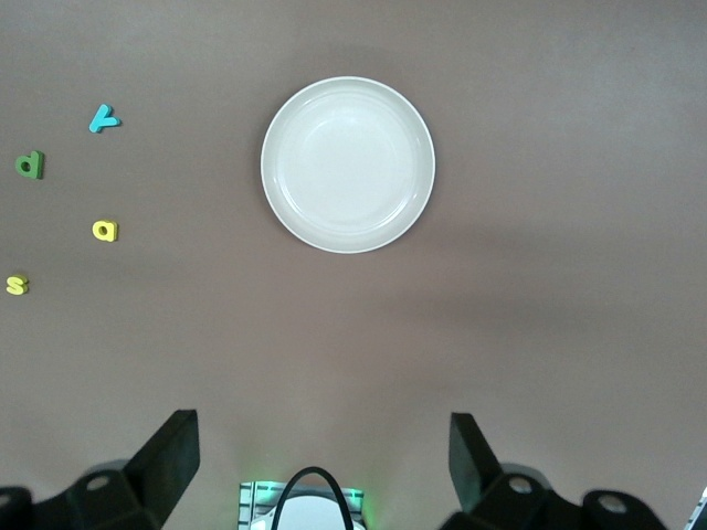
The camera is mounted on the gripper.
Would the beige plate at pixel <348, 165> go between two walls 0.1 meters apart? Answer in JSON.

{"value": false}

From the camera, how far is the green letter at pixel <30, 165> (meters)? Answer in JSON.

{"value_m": 0.487}

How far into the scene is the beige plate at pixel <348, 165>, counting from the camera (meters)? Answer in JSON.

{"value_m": 0.504}

